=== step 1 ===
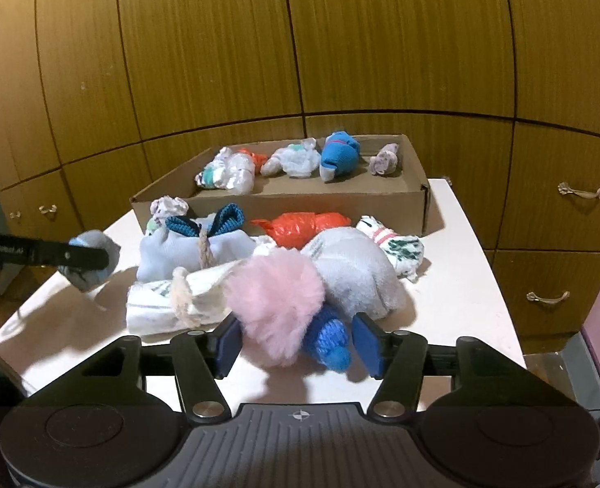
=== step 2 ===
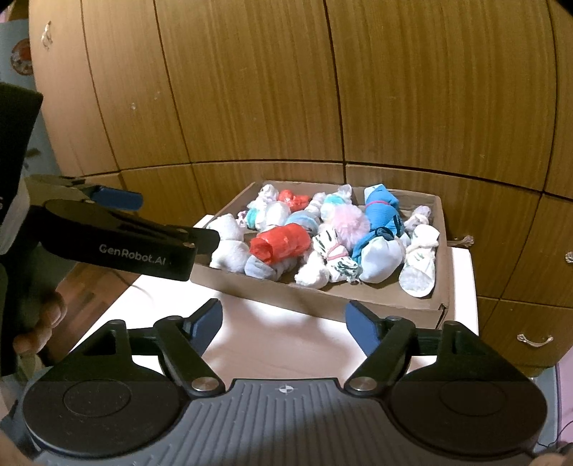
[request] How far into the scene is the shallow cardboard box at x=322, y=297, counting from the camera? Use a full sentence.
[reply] Relative to the camera, the shallow cardboard box at x=322, y=297 sits at a depth of 0.256 m.
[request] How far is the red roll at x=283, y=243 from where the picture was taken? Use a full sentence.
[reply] From where the picture was taken, the red roll at x=283, y=243 is about 0.298 m away.
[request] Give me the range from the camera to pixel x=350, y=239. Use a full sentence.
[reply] Pixel x=350, y=239 appears at a camera distance of 0.303 m.
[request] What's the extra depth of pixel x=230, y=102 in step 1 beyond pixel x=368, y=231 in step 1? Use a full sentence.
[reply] Pixel x=230, y=102 in step 1 is more remote from the camera than pixel x=368, y=231 in step 1 by 0.207 m.
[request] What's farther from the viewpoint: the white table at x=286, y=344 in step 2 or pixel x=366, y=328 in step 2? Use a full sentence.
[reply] Comparing how far the white table at x=286, y=344 in step 2 and pixel x=366, y=328 in step 2 are from the camera, the farther is the white table at x=286, y=344 in step 2.
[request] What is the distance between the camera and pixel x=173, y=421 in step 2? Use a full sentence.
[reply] The range from the camera to pixel x=173, y=421 in step 2 is 0.043 m.
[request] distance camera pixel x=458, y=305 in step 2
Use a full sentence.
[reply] Pixel x=458, y=305 in step 2 lies at roughly 0.256 m from the camera.
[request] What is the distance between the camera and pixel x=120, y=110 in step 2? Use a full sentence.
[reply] The distance from the camera to pixel x=120, y=110 in step 2 comes out to 0.523 m.
